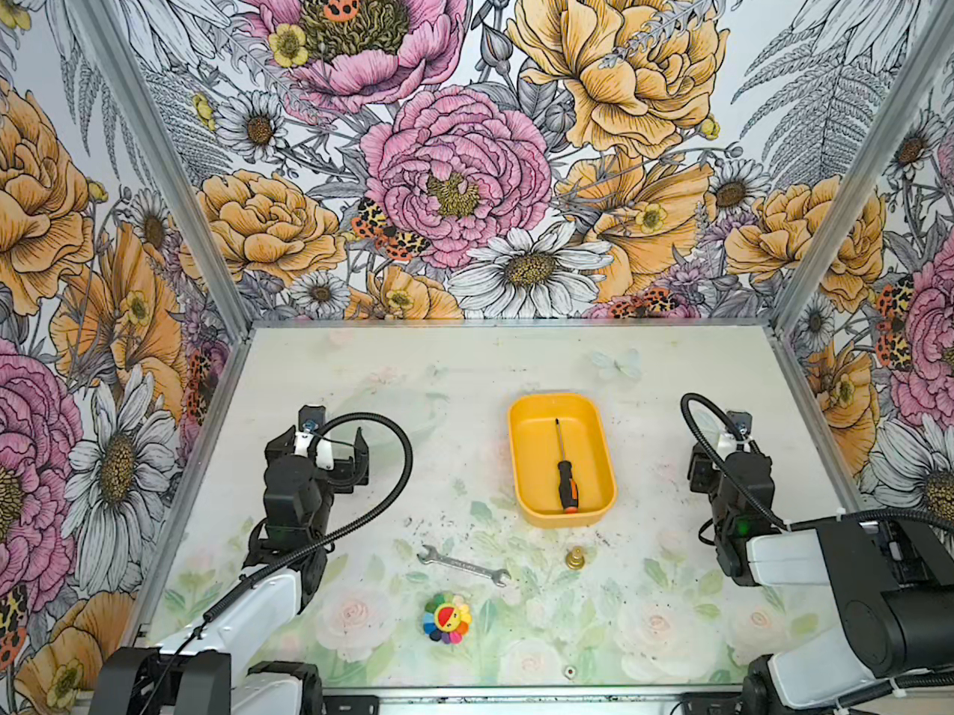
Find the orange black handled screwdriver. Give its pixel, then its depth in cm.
(569, 494), 94.2 cm
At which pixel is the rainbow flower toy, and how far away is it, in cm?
(446, 614), 83.2 cm
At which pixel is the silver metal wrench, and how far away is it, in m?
(432, 557), 0.901 m
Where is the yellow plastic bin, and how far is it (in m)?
(585, 435), 1.056 m
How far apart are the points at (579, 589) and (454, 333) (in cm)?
59.5
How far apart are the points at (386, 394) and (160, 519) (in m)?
0.44
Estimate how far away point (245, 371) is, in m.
1.16
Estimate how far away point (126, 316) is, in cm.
88.9
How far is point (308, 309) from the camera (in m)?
1.26
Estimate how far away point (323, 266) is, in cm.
116.6
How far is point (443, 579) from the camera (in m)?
0.89
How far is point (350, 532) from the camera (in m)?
0.63
